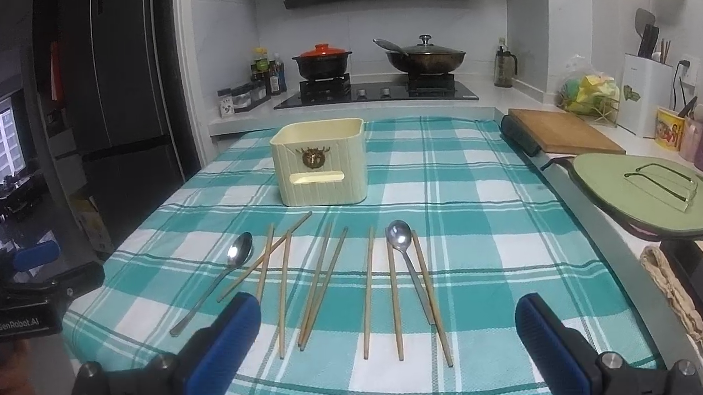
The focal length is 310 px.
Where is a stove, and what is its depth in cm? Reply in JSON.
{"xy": [435, 87], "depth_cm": 114.7}
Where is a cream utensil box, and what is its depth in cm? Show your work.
Location: (320, 157)
Edges: (274, 165), (366, 160)
Size in the image = √((366 - 274)² + (165 - 160)²) = 92 px
Physical size ≈ 16.1 cm
Distance = focal length · physical size / size in the image = 310 · 16.1 / 92 = 54.2 cm
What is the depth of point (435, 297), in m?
0.350
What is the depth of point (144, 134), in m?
0.966
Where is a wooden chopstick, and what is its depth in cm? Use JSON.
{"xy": [423, 268], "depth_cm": 39.4}
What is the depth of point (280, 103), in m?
1.183
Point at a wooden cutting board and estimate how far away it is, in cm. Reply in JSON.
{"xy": [561, 132], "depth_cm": 63.0}
